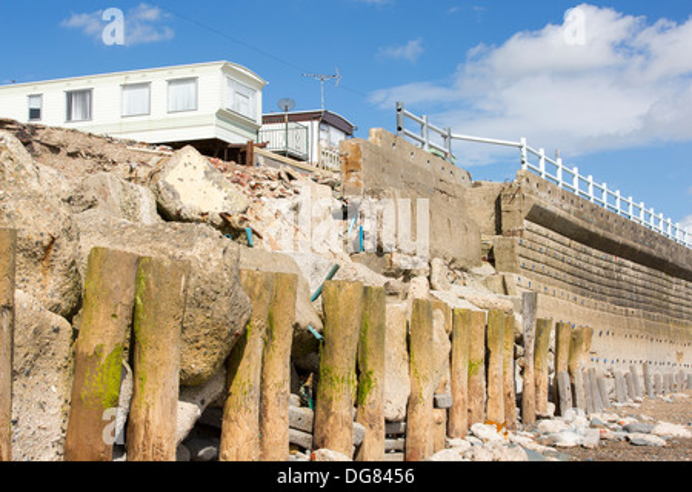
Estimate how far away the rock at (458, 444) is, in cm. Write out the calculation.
Endpoints: (445, 444), (471, 443)
Physical size ~ 28.0 cm
Size in pixels = sqrt((471 - 445)**2 + (444 - 443)**2) = 26 px
Focal length ~ 790 px
Distance from the camera = focal length * physical size / size in pixels = 790 * 28.0 / 26 = 850.8 cm
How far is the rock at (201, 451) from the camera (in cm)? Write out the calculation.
Endpoints: (184, 444), (219, 444)
Physical size ~ 25.8 cm
Size in pixels = 219 - 184 = 35 px
Distance from the camera = focal length * physical size / size in pixels = 790 * 25.8 / 35 = 582.3 cm
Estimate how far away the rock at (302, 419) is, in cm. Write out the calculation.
Endpoints: (303, 407), (303, 431)
Physical size ~ 20.6 cm
Size in pixels = 431 - 407 = 24 px
Distance from the camera = focal length * physical size / size in pixels = 790 * 20.6 / 24 = 678.1 cm
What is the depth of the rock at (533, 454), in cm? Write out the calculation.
Endpoints: (522, 448), (547, 460)
Physical size ~ 28.6 cm
Size in pixels = sqrt((547 - 522)**2 + (460 - 448)**2) = 28 px
Distance from the camera = focal length * physical size / size in pixels = 790 * 28.6 / 28 = 806.9 cm
